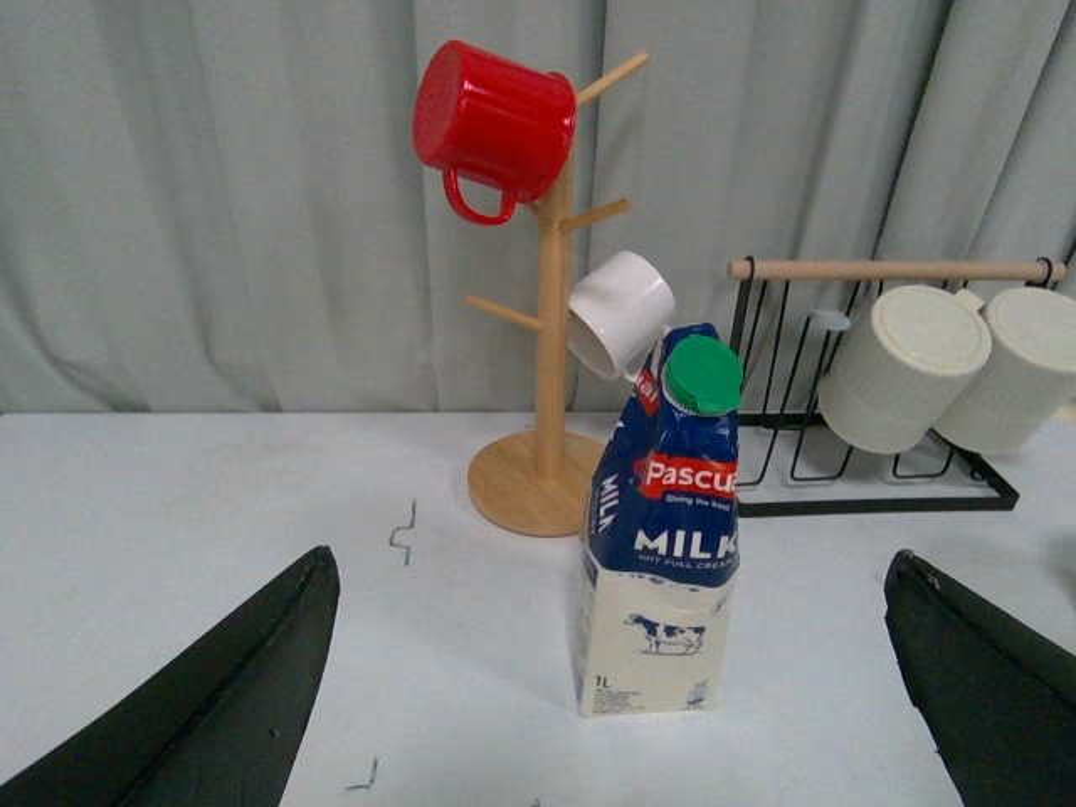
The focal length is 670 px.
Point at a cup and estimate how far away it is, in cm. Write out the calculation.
Pixel: (622, 306)
Opposite edges: (584, 364), (648, 263)
Span in pixels = √((648 − 584)² + (364 − 263)²) = 120 px
Physical span ≈ 8.5 cm
Distance = focal length × physical span / span in pixels = 670 × 8.5 / 120 = 47.5 cm
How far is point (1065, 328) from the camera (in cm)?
43.0
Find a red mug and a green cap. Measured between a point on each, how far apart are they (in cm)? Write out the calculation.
Red mug: at (495, 118), depth ≈ 34.5 cm
Green cap: at (703, 374), depth ≈ 26.2 cm
Gap across the image ≈ 16.2 cm
Depth gap = 34.5 − 26.2 = 8.3 cm
Distance = √(gap across the image² + depth gap²) = √(16.2² + 8.3²) = 18.2 cm
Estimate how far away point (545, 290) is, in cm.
44.2
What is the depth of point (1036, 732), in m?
0.073
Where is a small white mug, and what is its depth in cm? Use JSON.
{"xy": [1026, 382], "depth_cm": 42.7}
